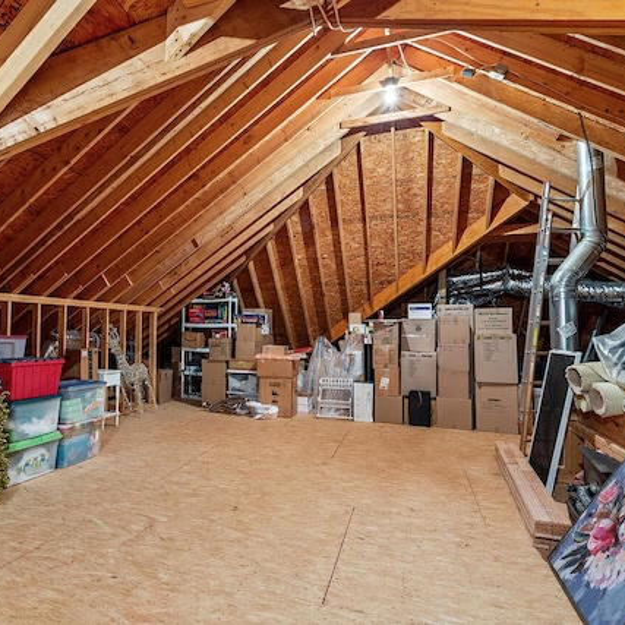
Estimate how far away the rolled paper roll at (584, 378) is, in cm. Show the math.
Edges: (568, 384), (602, 366)
True span: about 25.0 cm
Span in the image = sqrt((602 - 568)^2 + (384 - 366)^2) = 38 px
Focal length: about 450 px
Depth = focal length * true span / span in the image = 450 * 25.0 / 38 = 296.1 cm
